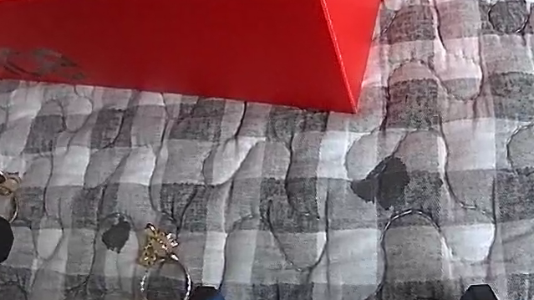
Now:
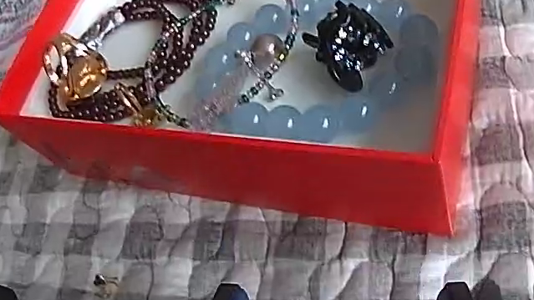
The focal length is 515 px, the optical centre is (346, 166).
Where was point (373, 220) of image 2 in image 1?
[272, 97]
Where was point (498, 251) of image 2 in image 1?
[405, 129]
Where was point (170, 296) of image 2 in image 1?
[66, 186]
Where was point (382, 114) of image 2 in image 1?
out of view
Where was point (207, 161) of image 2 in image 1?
[99, 28]
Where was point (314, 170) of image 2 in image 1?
[198, 22]
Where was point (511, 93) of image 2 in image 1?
out of view
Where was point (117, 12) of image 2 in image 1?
out of view
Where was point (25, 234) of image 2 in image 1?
out of view
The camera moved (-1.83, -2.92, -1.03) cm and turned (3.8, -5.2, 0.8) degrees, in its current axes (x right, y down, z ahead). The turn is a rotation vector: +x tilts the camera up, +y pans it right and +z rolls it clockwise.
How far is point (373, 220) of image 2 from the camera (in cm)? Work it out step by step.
In image 1: (272, 97)
Lens distortion: small
Corrected for the turn = (272, 97) rotated by (-3.8, 5.2, -0.8) degrees = (319, 133)
Parallax in y = 133 − 220 = -87 px
Pixels from centre = 133 − 166 = -33 px
Depth = (focal length × move down − pixels from centre × move ahead) ÷ parallax = (515 × (-2.92) − (-33) × (-1.03)) ÷ (-87) = (-1503.8 − 33.99) ÷ (-87) = -1537.79 ÷ (-87) = 17.7 cm
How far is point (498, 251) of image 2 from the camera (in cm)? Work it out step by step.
In image 1: (405, 129)
Lens distortion: too large to triangulate
Depth ≈ 16.2 cm
